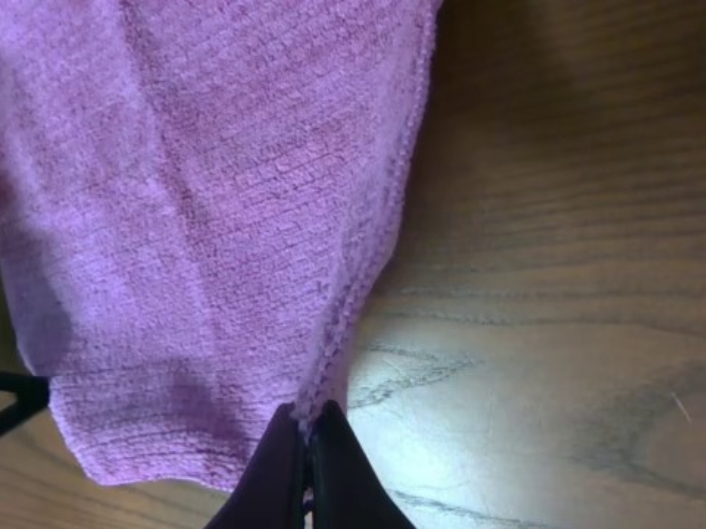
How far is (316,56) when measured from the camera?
0.599 feet

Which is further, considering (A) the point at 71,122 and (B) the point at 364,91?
(A) the point at 71,122

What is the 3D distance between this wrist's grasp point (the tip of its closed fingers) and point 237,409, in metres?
0.132

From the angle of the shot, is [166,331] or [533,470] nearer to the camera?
[533,470]

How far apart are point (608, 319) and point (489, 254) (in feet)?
0.141

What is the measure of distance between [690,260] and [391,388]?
0.109 meters

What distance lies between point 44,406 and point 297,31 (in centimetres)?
22.1

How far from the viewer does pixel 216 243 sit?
0.209 metres

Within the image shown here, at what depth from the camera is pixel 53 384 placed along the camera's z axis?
0.246 m

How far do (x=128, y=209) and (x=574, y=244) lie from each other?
0.188 m

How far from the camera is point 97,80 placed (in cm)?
21.5

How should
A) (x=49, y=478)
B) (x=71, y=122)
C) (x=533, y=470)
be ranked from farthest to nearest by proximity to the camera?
(x=49, y=478) > (x=71, y=122) > (x=533, y=470)

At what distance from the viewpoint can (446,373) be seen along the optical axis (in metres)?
0.188

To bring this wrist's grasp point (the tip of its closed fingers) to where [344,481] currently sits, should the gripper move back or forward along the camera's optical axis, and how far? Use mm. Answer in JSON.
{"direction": "back", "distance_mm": 31}

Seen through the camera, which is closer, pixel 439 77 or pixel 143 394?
pixel 439 77

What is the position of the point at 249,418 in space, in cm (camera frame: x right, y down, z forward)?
(-4.7, 7.0, 21.3)

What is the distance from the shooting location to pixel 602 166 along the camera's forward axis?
0.528 ft

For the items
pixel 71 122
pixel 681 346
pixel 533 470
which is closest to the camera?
pixel 681 346

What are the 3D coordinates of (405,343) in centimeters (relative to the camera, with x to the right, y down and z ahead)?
(2.0, 3.1, 19.1)

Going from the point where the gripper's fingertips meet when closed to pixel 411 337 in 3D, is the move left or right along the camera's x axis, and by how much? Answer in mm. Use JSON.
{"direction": "right", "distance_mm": 33}

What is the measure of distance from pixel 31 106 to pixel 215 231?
12.7cm

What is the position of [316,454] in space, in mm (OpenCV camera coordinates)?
(-6, 29, 72)

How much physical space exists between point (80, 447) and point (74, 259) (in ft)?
0.332

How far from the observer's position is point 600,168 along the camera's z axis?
0.161 meters

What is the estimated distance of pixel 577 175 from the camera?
16.4 centimetres

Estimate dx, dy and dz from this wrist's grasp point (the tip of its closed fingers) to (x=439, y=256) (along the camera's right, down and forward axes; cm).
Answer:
(4.2, -3.7, 8.7)

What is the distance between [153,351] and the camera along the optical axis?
0.743ft
